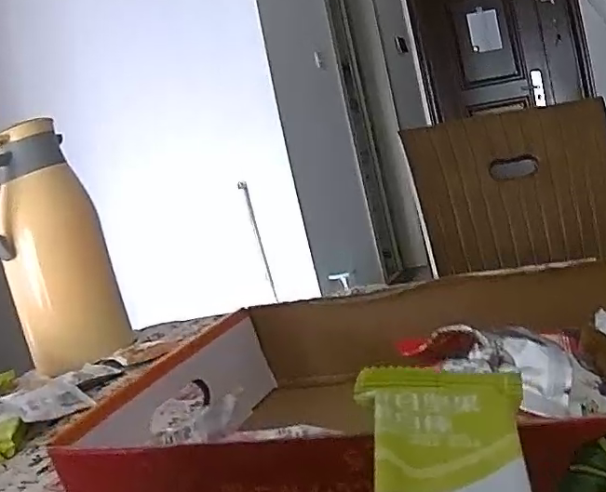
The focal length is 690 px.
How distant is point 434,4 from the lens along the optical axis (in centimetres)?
466.6

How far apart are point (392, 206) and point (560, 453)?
391.3cm

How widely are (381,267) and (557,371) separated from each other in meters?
3.515

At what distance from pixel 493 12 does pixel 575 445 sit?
188.06 inches

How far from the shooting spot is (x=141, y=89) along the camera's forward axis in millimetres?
3165

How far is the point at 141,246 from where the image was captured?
3353 millimetres

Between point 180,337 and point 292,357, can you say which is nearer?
point 292,357

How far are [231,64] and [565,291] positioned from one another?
2727 millimetres

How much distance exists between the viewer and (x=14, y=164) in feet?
2.618

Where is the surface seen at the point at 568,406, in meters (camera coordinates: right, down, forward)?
(0.100, 0.060, 0.243)

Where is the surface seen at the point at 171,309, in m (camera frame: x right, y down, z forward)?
(-0.648, 0.290, 3.360)

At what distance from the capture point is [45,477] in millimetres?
490

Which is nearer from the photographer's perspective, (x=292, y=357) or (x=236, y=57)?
(x=292, y=357)

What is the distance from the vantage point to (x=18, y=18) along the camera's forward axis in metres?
3.401

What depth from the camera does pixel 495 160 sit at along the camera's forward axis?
1239 millimetres

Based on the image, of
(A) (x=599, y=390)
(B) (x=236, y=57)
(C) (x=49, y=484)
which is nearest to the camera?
(A) (x=599, y=390)

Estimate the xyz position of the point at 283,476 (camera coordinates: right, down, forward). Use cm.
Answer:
(-1.0, 9.1, 26.6)

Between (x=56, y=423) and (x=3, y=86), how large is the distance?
134.51 inches

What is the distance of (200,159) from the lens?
3.117 metres

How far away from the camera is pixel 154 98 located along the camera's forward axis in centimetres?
314.6

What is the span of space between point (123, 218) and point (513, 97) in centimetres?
275.6

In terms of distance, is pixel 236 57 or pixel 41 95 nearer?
pixel 236 57

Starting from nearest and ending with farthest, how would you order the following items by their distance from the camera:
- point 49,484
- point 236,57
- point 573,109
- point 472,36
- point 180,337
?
point 49,484 → point 180,337 → point 573,109 → point 236,57 → point 472,36
